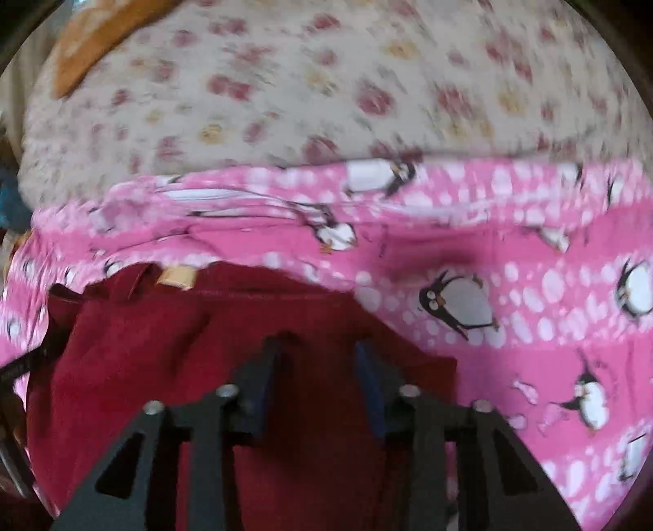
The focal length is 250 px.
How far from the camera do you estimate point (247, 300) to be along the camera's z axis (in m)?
0.153

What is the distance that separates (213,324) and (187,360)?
27mm

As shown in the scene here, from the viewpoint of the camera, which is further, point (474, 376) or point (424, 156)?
point (424, 156)

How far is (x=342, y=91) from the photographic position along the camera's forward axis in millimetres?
151

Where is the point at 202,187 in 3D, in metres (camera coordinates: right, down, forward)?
(-0.091, -0.073, 0.176)

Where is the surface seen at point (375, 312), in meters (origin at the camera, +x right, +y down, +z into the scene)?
(0.037, 0.021, 0.152)

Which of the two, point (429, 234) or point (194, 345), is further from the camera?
point (429, 234)

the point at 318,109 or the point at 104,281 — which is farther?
the point at 104,281

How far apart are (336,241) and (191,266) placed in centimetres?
12.7

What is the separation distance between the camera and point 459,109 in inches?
5.22

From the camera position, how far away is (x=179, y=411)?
66 mm

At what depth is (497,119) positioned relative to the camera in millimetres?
125

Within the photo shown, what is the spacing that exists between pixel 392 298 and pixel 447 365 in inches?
2.42

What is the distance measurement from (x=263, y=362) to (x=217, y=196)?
140mm

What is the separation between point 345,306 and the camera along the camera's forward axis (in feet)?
0.452

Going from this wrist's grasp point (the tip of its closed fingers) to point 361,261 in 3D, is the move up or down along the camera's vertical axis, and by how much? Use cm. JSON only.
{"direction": "up", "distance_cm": 4.9}

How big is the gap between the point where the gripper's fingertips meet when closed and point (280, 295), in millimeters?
43

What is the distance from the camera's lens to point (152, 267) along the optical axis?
0.702 ft

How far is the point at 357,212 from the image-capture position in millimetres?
177

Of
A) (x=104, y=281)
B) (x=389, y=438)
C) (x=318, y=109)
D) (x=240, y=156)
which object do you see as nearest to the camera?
(x=389, y=438)

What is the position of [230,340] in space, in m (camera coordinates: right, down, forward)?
(-0.047, 0.034, 0.130)

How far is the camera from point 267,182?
174mm

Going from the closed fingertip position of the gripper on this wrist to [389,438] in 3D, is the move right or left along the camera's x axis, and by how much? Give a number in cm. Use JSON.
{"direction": "right", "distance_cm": 2.2}

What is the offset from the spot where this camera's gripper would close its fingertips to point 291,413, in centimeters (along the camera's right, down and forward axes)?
(-1.2, 2.2, -3.1)

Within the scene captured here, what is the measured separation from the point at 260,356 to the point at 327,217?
4.62 inches

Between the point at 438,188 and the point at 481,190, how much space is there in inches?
1.38

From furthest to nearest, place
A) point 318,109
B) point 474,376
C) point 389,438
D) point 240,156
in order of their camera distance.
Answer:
point 240,156
point 318,109
point 474,376
point 389,438
